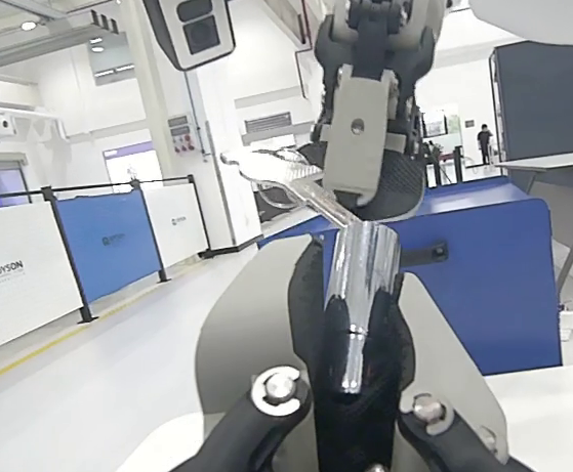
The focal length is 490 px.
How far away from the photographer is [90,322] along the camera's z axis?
4.55 m

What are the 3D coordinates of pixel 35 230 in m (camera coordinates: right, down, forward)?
(-1.998, -0.032, 4.196)

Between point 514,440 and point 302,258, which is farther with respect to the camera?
point 514,440

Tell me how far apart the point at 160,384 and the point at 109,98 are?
523.6cm

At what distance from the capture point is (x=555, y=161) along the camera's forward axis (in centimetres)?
256.3

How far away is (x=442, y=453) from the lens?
0.247ft

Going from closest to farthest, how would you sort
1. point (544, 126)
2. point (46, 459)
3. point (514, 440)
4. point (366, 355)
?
point (366, 355) → point (514, 440) → point (46, 459) → point (544, 126)

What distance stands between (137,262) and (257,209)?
2.67 meters

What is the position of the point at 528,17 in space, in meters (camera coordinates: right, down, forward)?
(0.166, -0.151, 0.329)

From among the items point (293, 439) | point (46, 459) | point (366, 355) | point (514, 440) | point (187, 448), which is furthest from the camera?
point (46, 459)

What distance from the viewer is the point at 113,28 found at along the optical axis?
19.727ft

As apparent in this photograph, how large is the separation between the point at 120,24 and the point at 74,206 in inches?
101.98

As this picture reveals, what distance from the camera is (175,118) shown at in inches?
248.39

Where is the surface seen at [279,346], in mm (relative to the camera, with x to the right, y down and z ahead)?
(-1, 22, 95)

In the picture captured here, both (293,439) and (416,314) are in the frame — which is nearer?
(293,439)

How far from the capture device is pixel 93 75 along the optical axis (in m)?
6.89

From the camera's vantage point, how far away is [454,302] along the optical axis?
646mm

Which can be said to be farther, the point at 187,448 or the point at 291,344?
the point at 187,448

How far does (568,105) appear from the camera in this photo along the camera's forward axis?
12.294 feet

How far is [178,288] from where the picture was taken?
5253mm

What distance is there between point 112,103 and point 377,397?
7334 mm

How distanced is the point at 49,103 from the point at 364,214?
7.73 metres

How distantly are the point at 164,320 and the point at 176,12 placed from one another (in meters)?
3.94
